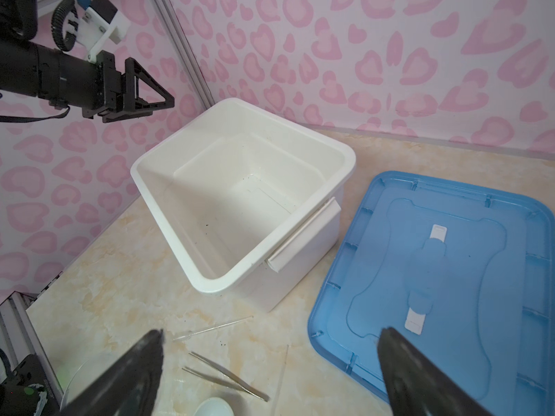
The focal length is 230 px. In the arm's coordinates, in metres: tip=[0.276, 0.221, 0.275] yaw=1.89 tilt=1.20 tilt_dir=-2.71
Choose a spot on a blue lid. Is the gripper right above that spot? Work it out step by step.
Blue lid: at (464, 283)
Where the gripper would land: (330, 396)
Offset right in the picture: about 0.200 m
Offset up in the picture: about 0.108 m
Picture right, in the arm's axes = (cos(yaw), sin(yaw)) = (cos(1.89), sin(1.89)) = (-0.314, 0.949)
Picture up, in the arm's axes = (-sin(yaw), cos(yaw)) = (-0.949, -0.314)
Move = offset right * picture right + offset up * picture up = 0.200 * (-0.314, 0.949) + 0.108 * (-0.949, -0.314) = (-0.165, 0.156) m
Target = tip + move = (0.276, 0.221) + (-0.165, 0.156) = (0.111, 0.377) m
Length of the move = sqrt((-0.165)^2 + 0.156^2) = 0.227 m
Lined up (within 0.02 m)? 0.227 >= 0.02, so no
